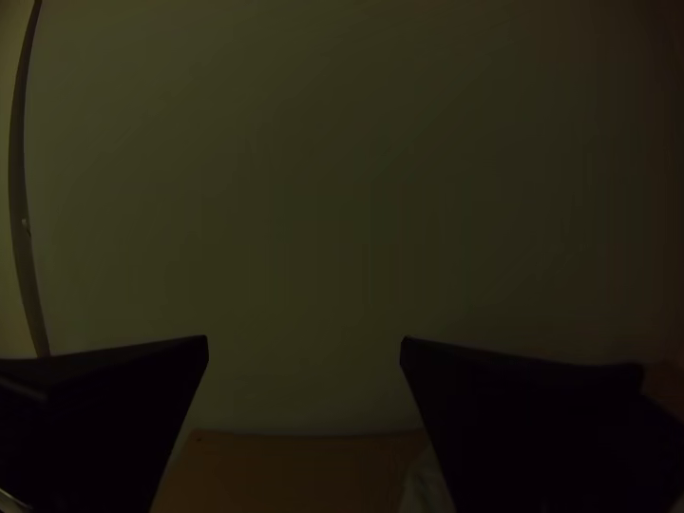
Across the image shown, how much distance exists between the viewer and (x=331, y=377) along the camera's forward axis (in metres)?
0.525

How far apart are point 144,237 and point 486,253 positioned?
558mm

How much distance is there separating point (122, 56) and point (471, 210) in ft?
2.136

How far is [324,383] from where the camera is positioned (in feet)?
1.726

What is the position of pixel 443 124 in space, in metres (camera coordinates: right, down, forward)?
(0.161, -0.203, 0.465)

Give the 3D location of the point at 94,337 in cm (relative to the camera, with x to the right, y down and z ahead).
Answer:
(-47.2, 15.9, 48.8)

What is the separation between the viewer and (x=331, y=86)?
0.444m

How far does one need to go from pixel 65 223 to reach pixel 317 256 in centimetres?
47.8

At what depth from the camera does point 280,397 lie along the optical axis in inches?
20.69

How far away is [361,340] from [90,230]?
0.509 metres

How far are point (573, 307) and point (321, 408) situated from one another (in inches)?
20.73

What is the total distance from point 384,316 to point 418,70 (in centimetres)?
39.4

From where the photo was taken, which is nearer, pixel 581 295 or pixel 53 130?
pixel 53 130

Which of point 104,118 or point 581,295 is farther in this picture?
point 581,295

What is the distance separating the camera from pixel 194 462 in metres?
0.422

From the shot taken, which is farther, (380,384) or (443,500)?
(380,384)

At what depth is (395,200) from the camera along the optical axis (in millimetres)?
481

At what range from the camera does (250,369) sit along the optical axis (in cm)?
51.3

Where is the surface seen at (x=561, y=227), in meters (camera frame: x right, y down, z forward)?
(0.407, -0.053, 0.504)

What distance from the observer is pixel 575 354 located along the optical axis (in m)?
0.552

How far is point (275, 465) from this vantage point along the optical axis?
434mm
